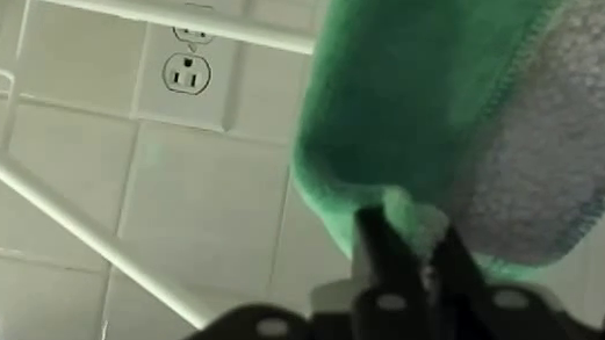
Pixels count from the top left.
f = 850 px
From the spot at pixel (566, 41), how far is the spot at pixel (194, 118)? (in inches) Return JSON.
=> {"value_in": 18.2}
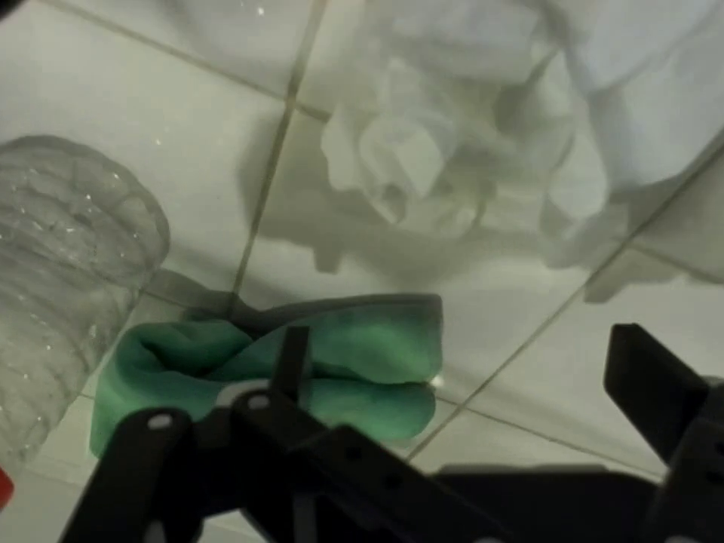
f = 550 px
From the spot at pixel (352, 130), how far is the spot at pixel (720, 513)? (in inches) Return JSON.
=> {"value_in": 4.9}
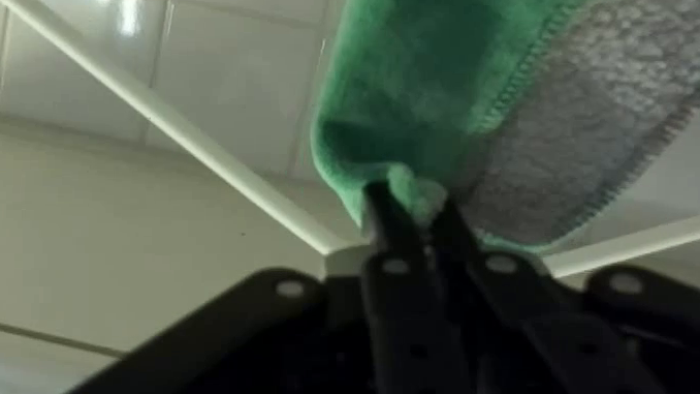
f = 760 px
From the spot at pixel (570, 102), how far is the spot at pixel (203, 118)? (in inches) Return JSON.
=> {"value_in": 15.9}
